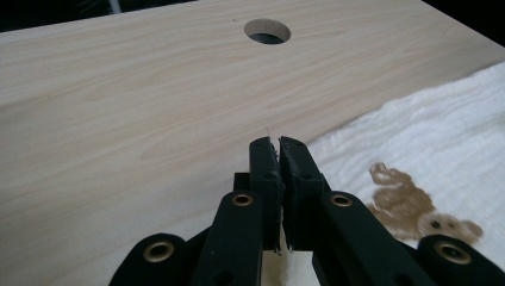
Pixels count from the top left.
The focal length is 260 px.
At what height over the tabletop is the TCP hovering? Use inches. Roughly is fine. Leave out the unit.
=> 2
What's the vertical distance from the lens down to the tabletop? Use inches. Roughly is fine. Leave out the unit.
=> 6
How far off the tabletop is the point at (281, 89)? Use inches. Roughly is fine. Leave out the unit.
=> 0
